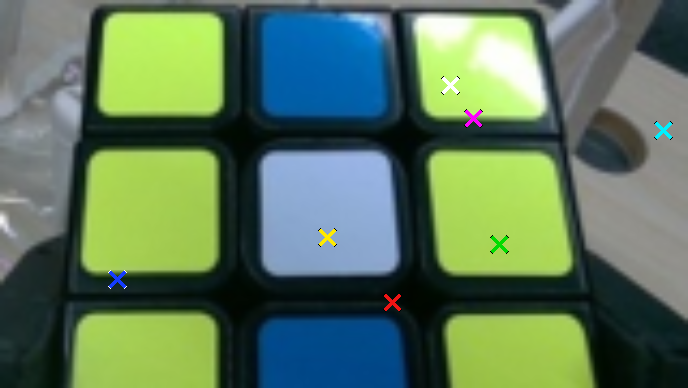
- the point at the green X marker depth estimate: 8.5 cm
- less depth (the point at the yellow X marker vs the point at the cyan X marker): the point at the yellow X marker
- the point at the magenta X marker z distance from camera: 9.1 cm
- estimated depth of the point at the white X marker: 9.2 cm
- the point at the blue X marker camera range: 7.7 cm
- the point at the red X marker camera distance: 8.1 cm
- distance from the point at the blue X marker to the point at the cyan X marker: 41.7 cm
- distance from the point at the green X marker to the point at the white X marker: 2.1 cm
